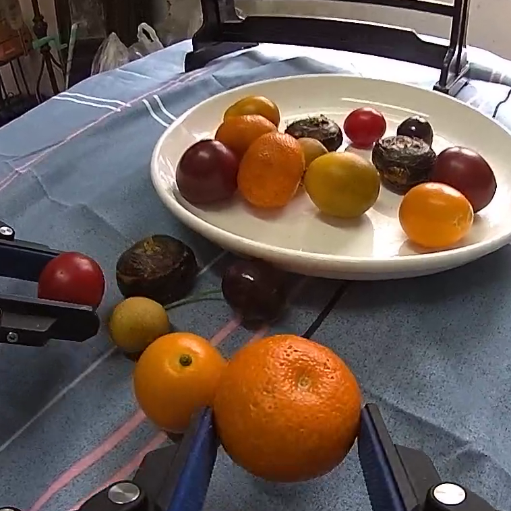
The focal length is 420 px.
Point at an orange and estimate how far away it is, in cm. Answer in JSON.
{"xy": [287, 400], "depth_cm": 10.9}
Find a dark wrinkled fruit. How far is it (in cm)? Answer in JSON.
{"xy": [160, 266], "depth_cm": 19.7}
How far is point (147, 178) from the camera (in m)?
0.28
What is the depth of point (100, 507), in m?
0.07
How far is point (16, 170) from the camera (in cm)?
32.8
